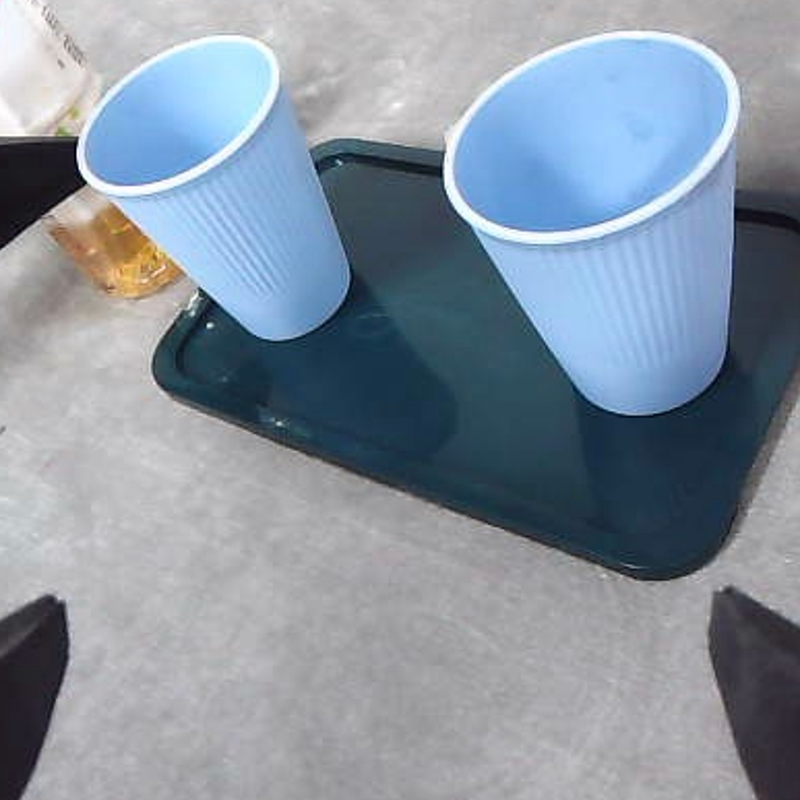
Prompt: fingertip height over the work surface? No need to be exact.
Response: 7 inches

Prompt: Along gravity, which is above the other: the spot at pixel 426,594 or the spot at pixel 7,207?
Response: The spot at pixel 7,207

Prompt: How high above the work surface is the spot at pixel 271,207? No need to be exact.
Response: 3 inches

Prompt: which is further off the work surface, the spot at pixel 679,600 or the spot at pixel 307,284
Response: The spot at pixel 307,284

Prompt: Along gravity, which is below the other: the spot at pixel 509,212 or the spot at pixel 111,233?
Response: The spot at pixel 111,233

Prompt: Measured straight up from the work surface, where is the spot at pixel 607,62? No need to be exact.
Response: 4 inches

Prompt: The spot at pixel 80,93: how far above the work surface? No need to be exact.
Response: 4 inches

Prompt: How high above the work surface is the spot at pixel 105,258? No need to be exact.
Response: 1 inch

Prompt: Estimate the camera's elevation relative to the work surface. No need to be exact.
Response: 11 inches

